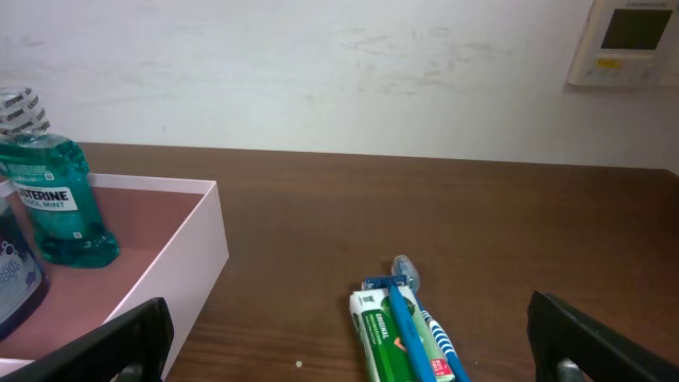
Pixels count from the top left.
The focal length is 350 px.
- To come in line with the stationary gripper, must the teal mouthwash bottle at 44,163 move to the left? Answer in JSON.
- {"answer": false}
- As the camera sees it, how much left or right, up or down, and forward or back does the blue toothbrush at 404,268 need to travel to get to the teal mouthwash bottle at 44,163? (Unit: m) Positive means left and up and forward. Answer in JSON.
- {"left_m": 0.309, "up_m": 0.097, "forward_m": -0.042}
